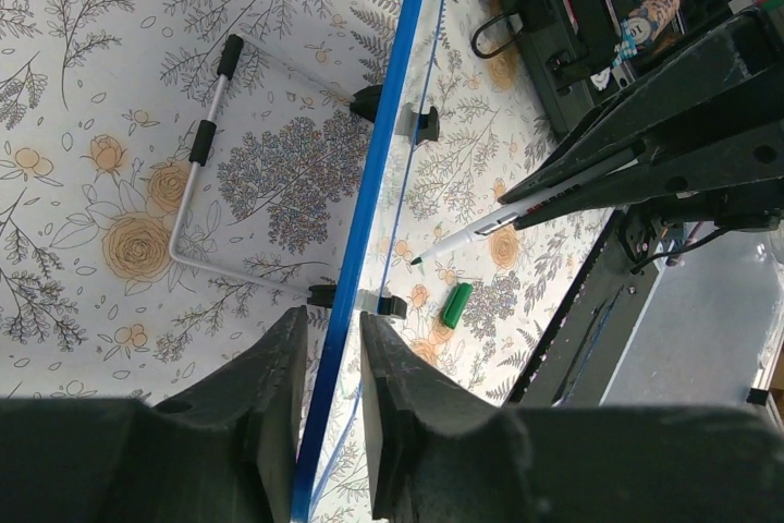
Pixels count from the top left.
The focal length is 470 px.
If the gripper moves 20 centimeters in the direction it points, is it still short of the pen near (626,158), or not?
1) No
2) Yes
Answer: 1
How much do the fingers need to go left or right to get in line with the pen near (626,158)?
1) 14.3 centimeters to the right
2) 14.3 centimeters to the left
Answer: 1
